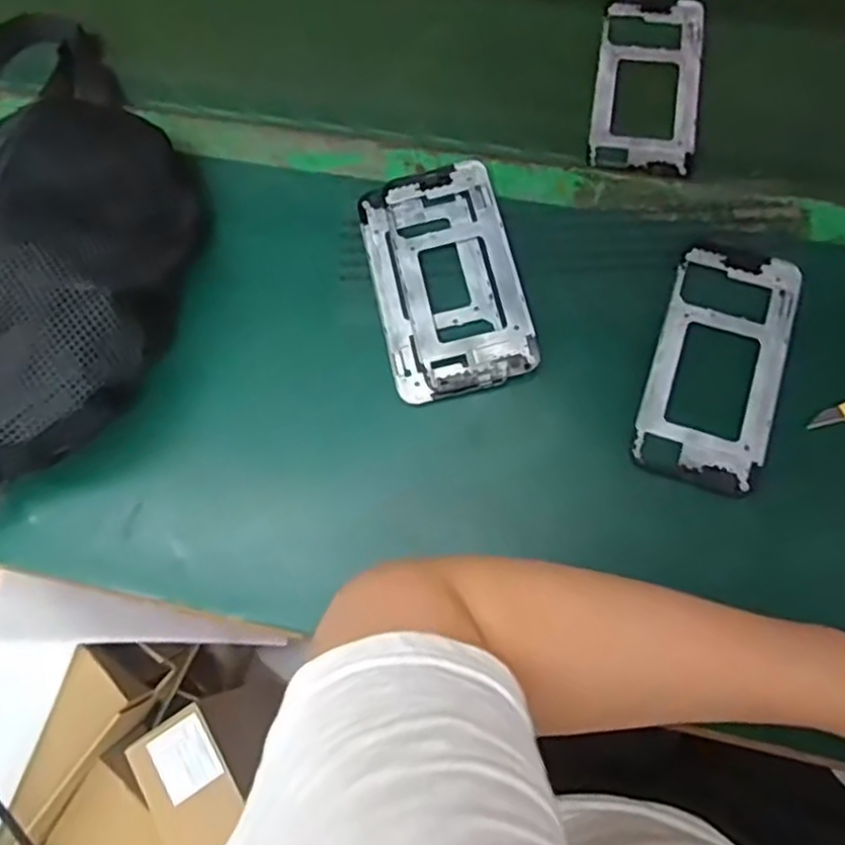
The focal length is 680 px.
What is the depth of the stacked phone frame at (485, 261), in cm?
45.3
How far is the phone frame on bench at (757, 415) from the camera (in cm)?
42.5
